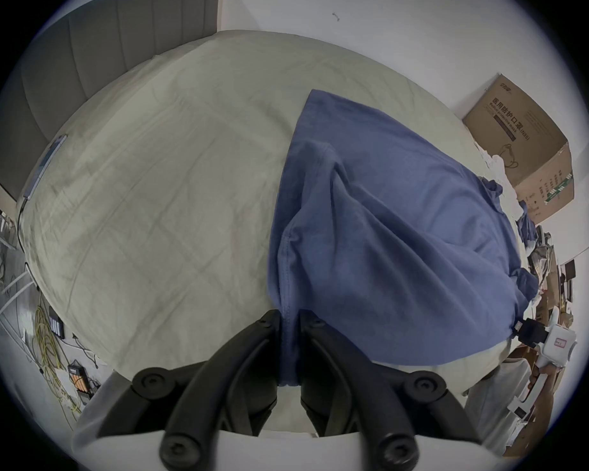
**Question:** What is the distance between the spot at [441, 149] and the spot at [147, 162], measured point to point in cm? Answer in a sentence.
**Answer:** The distance is about 47.4 cm.

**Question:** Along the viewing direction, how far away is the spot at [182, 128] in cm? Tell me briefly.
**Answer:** 14.9 cm, roughly.

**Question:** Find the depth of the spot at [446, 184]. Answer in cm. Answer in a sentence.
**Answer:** The spot at [446, 184] sits about 20.9 cm away.

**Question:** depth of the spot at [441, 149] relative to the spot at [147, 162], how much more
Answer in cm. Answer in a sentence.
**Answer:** The gap is 13.9 cm.

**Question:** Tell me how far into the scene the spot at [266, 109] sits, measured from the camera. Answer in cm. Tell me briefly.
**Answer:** Roughly 18.2 cm from the viewpoint.

